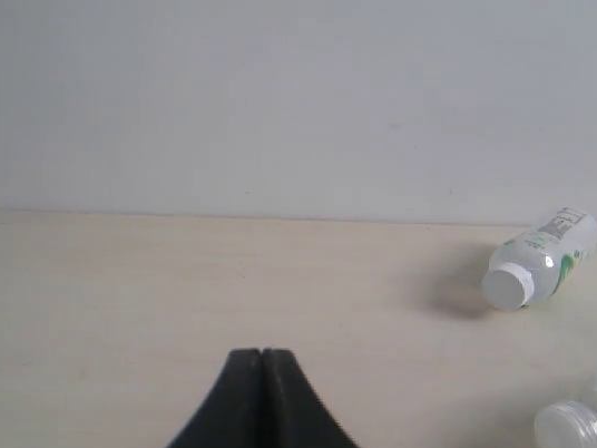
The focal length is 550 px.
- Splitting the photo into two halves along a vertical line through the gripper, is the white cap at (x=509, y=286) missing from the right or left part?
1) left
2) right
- 1)
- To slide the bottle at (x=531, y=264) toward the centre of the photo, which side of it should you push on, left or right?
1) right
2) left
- 1)
